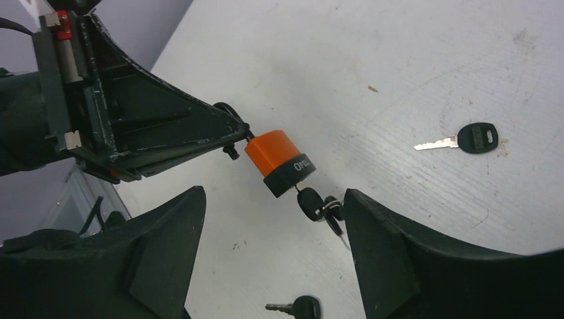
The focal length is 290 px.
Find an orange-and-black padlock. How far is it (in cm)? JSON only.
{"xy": [284, 165], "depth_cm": 18.8}
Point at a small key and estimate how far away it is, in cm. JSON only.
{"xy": [476, 139], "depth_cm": 24.0}
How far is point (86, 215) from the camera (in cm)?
52.7
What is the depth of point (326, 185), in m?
0.306
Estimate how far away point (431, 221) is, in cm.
24.8
